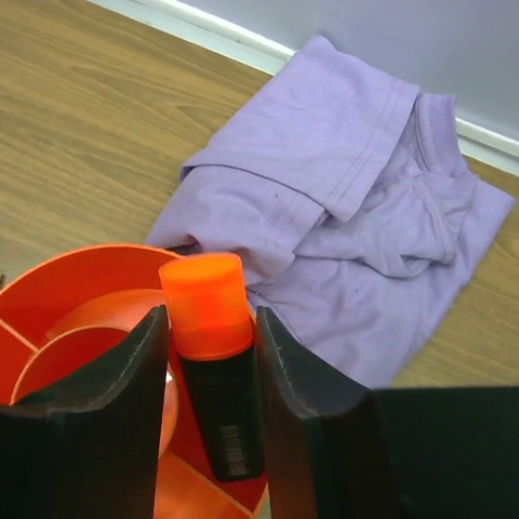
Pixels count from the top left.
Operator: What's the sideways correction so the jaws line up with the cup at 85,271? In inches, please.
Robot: left 2.6
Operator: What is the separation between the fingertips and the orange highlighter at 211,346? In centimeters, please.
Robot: 1.5
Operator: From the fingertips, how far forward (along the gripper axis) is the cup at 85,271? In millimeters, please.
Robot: 52
